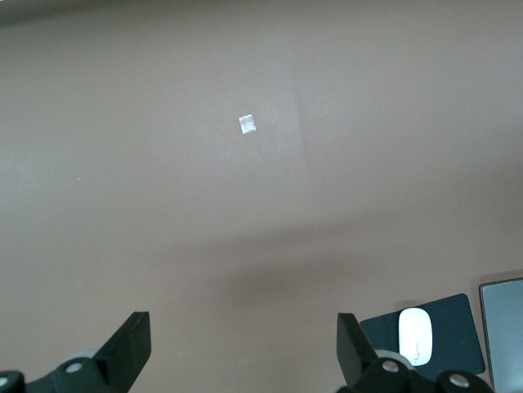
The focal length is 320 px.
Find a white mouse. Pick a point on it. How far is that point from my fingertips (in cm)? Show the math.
Where the fingertips would meet: pixel (244, 320), depth ~ 16.4 cm
White mouse: pixel (414, 319), depth ~ 57.2 cm
Ahead = object depth - fingertip depth = 57.2 - 16.4 = 40.8 cm
Right of the fingertips ~ 28.5 cm
Down from the fingertips ~ 15.5 cm
Total distance = sqrt(ahead**2 + right**2 + down**2) = sqrt(40.8**2 + 28.5**2 + 15.5**2) = 52.1 cm
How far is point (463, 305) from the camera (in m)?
0.581
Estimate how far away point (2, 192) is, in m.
0.593
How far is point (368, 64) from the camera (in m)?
0.544
